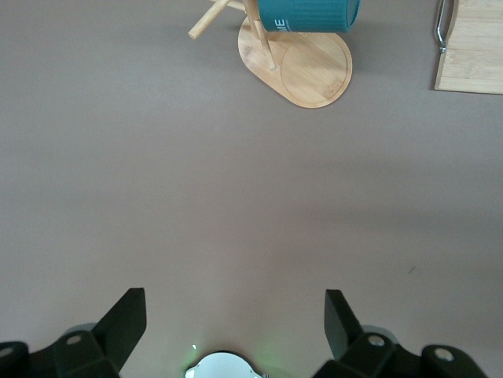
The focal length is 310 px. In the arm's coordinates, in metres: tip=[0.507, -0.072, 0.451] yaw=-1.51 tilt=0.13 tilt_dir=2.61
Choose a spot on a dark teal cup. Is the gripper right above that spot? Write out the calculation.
Dark teal cup: at (308, 16)
Where the gripper would land: (265, 178)
Offset right in the image ≈ 0.058 m
Offset up in the image ≈ 0.214 m
Image right, in the arm's axes = (cos(yaw), sin(yaw)) = (cos(-1.51), sin(-1.51)) = (0.061, -0.998)
Image up, in the arm's axes = (-sin(yaw), cos(yaw)) = (0.998, 0.061)
Move = offset right * image right + offset up * image up = 0.058 * (0.061, -0.998) + 0.214 * (0.998, 0.061) = (0.217, -0.045) m
New position = tip + move = (0.507, -0.072) + (0.217, -0.045) = (0.724, -0.117) m
Distance to move = sqrt(0.217^2 + (-0.045)^2) = 0.222 m
Lined up (within 0.02 m)? 0.222 >= 0.02, so no
